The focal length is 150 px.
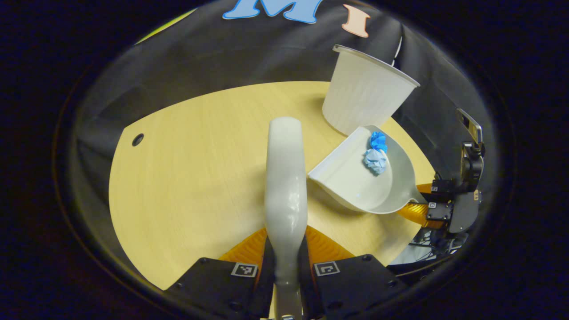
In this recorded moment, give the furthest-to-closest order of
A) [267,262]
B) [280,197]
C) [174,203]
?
[174,203]
[280,197]
[267,262]

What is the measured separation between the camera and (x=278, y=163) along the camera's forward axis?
119 mm

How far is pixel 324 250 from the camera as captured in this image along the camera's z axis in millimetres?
85

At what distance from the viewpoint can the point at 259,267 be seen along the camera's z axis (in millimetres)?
67

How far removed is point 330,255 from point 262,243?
0.055m

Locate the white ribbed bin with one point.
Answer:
(366,100)

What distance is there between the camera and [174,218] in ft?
0.557

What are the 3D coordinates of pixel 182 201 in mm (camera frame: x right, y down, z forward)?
(-173, 73, 187)

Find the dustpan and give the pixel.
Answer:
(355, 182)

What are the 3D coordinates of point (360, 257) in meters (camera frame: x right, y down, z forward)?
(0.049, 0.069, 0.061)

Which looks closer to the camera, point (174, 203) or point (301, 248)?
point (301, 248)

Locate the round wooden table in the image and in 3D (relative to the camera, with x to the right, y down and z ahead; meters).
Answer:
(191, 169), at (-0.169, 0.013, 0.220)

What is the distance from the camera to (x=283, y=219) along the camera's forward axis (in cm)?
9.6

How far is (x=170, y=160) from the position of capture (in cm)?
22.0

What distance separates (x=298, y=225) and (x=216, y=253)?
16.2 cm

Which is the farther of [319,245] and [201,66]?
[201,66]

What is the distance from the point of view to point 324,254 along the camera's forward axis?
0.079 metres

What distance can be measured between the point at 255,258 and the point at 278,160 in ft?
0.296

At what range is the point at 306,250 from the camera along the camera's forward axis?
8.7 centimetres

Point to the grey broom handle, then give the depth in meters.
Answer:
[285,178], 0.111 meters
